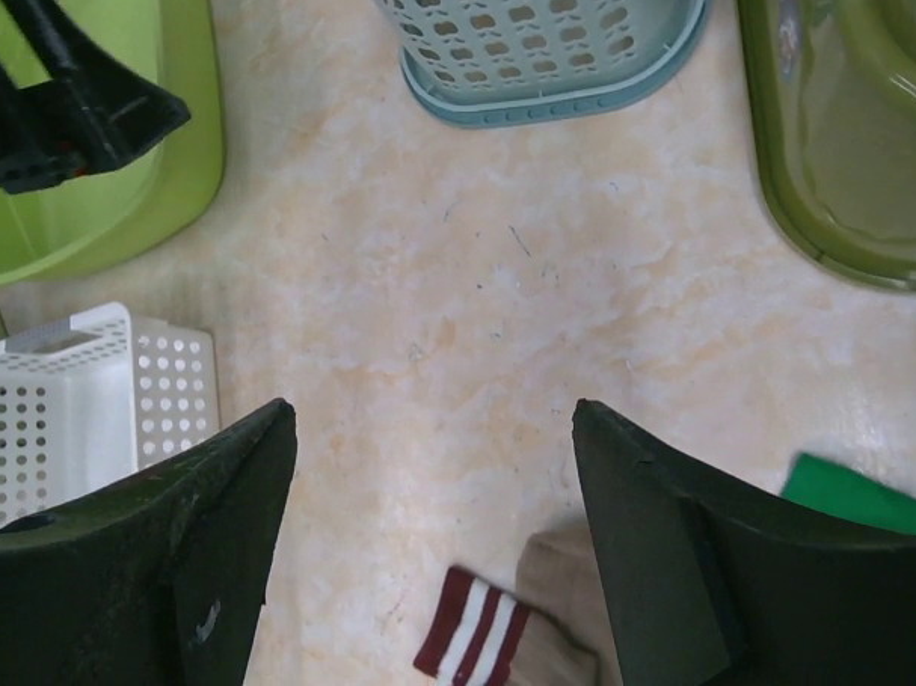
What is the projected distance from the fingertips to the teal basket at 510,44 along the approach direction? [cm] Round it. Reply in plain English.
26 cm more.
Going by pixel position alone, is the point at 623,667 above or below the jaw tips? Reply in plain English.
In the picture, the point at 623,667 is below the jaw tips.
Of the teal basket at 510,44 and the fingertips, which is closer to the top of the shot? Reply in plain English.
The teal basket at 510,44 is closer to the top edge than the fingertips.
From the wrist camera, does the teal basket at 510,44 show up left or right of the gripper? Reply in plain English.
The answer is right.
